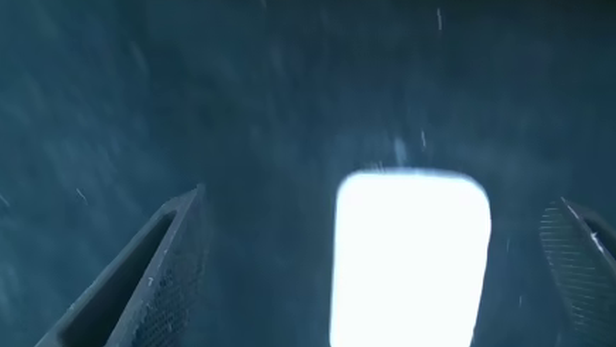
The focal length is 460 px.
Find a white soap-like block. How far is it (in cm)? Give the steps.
Location: (412, 213)
Edge pixels: (333, 268), (483, 275)
Apparent span = √((483 - 333)² + (275 - 268)²) = 150 px
Actual span ≈ 6.4 cm
Distance from the camera = focal length · actual span / apparent span = 460 · 6.4 / 150 = 19.6 cm
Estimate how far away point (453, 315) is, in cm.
20.3
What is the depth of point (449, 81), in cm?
17.1
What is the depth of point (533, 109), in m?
0.176
